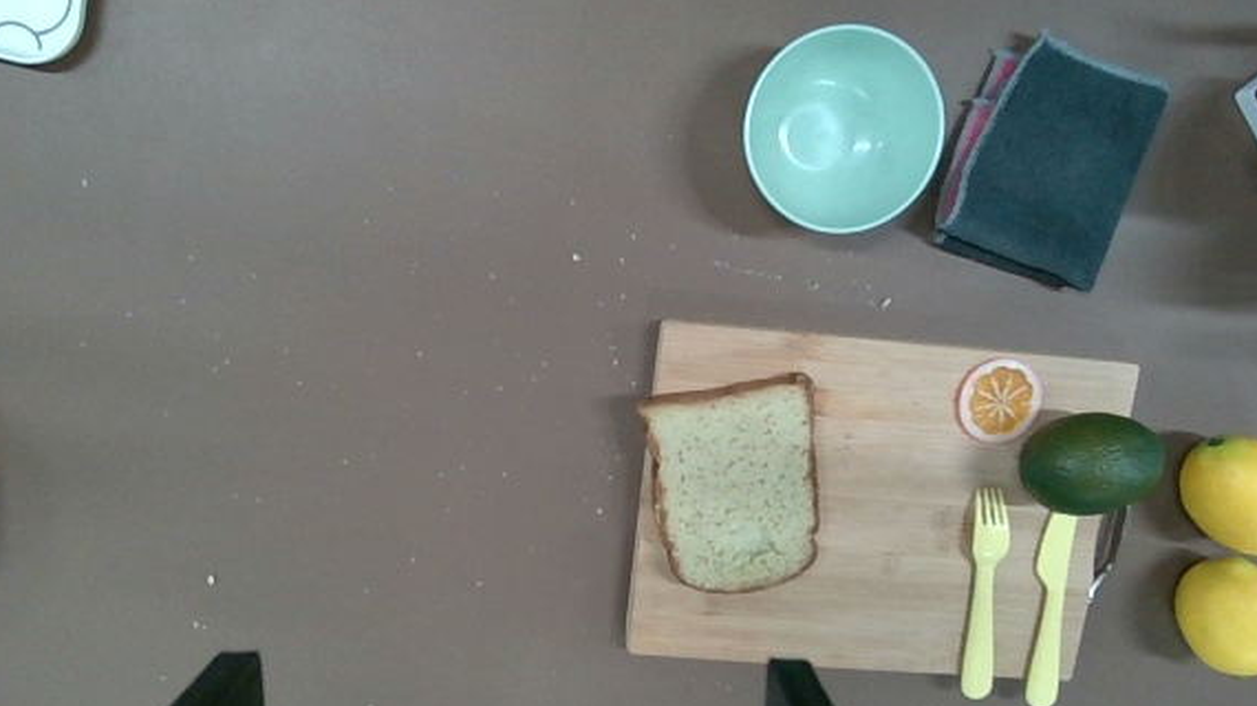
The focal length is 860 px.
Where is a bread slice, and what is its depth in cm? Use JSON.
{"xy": [733, 446], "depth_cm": 55.7}
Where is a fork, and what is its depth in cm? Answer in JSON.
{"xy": [993, 517], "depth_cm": 58.0}
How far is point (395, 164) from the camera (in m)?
0.55
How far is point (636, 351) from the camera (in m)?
0.58
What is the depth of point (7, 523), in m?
0.59
